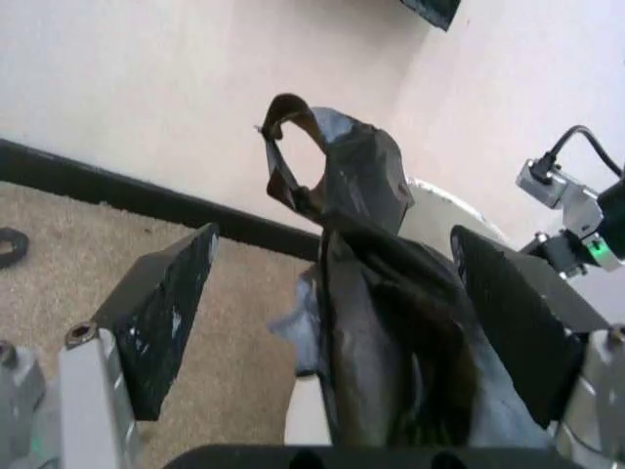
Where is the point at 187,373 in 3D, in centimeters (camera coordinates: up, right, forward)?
(-13.9, -16.7, 42.9)

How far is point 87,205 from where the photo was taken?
51.9 centimetres

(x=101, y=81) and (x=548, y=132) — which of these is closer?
(x=101, y=81)

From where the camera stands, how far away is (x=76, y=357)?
0.068 meters

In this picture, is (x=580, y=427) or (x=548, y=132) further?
(x=548, y=132)

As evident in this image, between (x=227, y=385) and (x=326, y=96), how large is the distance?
383 millimetres

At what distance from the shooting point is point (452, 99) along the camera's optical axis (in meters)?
0.611

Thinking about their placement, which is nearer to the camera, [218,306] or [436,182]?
[218,306]

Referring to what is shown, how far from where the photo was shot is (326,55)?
515 millimetres

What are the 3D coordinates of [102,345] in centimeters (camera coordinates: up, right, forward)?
(-1.8, -4.7, 7.2)

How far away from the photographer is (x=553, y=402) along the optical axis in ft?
0.272

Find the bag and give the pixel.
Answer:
[376, 323]

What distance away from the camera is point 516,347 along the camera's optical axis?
0.312 ft

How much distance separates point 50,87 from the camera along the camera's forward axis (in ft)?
1.464

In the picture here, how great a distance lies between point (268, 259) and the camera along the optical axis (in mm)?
645

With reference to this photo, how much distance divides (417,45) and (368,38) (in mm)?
92

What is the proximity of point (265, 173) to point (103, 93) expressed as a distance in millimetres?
265

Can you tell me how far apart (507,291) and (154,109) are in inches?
20.62
